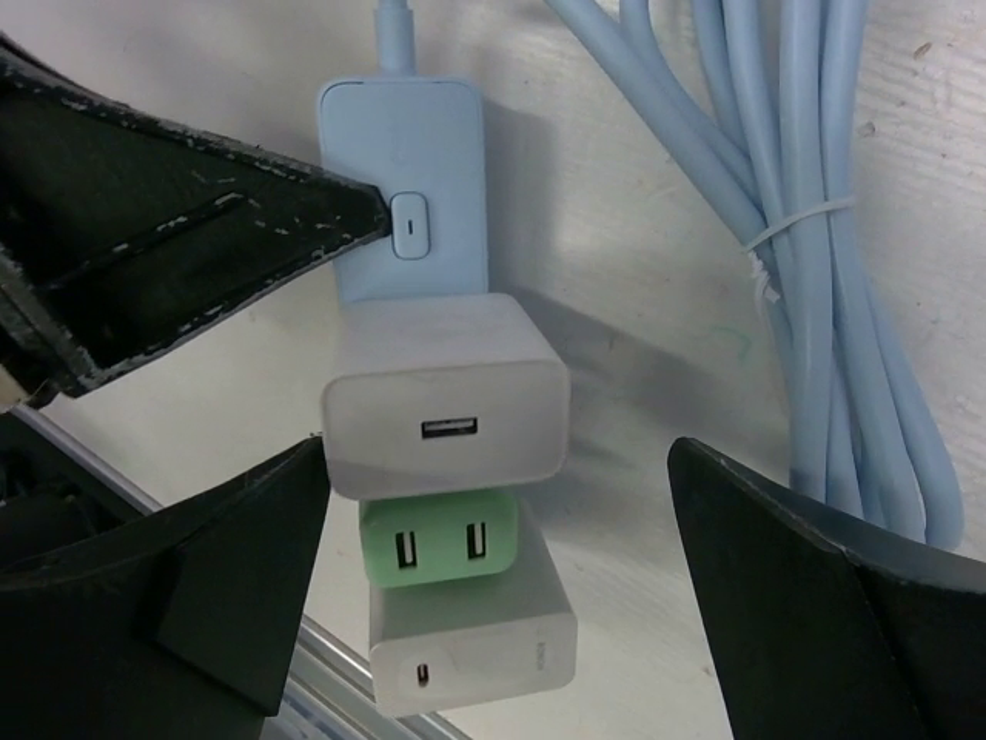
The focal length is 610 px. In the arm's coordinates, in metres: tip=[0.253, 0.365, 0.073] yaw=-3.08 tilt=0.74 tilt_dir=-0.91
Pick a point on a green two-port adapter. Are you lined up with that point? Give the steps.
Green two-port adapter: at (439, 548)
Going straight down, the gripper lands at: (499, 452)
Error right in the picture ~ -0.014 m
Error up in the picture ~ -0.026 m
Picture right, in the arm's axes = (cos(yaw), sin(yaw)) = (cos(-3.08), sin(-3.08)) = (-0.998, -0.062)
Picture up, in the arm's axes = (-sin(yaw), cos(yaw)) = (0.062, -0.998)
Move = error right * picture right + error up * picture up = -0.014 * (-0.998, -0.062) + (-0.026) * (0.062, -0.998) = (0.012, 0.027) m
Goal = tip + move = (0.253, 0.365) + (0.012, 0.027) = (0.265, 0.392) m
Length of the move = sqrt(0.012**2 + 0.027**2) = 0.030 m
Lined up (within 0.02 m)? 0.030 >= 0.02, so no
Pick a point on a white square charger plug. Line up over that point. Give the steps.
White square charger plug: at (447, 413)
Going straight down, the gripper lands at: (499, 452)
Error right in the picture ~ -0.003 m
Error up in the picture ~ 0.015 m
Picture right, in the arm's axes = (cos(yaw), sin(yaw)) = (cos(-3.08), sin(-3.08)) = (-0.998, -0.062)
Picture up, in the arm's axes = (-sin(yaw), cos(yaw)) = (0.062, -0.998)
Move = error right * picture right + error up * picture up = -0.003 * (-0.998, -0.062) + 0.015 * (0.062, -0.998) = (0.004, -0.015) m
Goal = tip + move = (0.253, 0.365) + (0.004, -0.015) = (0.257, 0.350) m
Length of the move = sqrt(0.004**2 + (-0.015)**2) = 0.016 m
Lined up to begin with (within 0.02 m)? 0.016 < 0.02, so yes
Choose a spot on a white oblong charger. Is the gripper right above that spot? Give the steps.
White oblong charger: at (470, 648)
Going straight down, the gripper lands at: (499, 452)
Error right in the picture ~ -0.003 m
Error up in the picture ~ -0.052 m
Picture right, in the arm's axes = (cos(yaw), sin(yaw)) = (cos(-3.08), sin(-3.08)) = (-0.998, -0.062)
Picture up, in the arm's axes = (-sin(yaw), cos(yaw)) = (0.062, -0.998)
Move = error right * picture right + error up * picture up = -0.003 * (-0.998, -0.062) + (-0.052) * (0.062, -0.998) = (0.000, 0.052) m
Goal = tip + move = (0.253, 0.365) + (0.000, 0.052) = (0.253, 0.417) m
Length of the move = sqrt(0.000**2 + 0.052**2) = 0.052 m
Lined up (within 0.02 m)? 0.052 >= 0.02, so no
